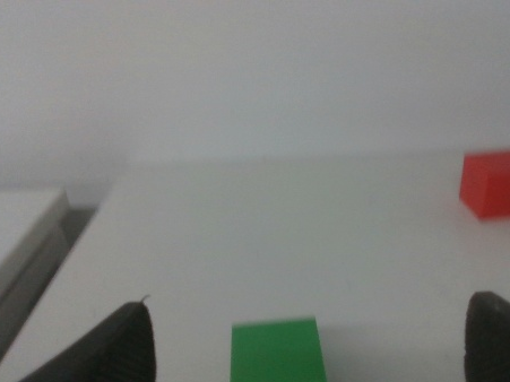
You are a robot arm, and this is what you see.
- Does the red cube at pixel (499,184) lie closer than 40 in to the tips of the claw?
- yes
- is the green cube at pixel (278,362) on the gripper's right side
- no
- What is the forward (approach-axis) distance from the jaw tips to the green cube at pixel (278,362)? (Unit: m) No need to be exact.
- around 0.12 m
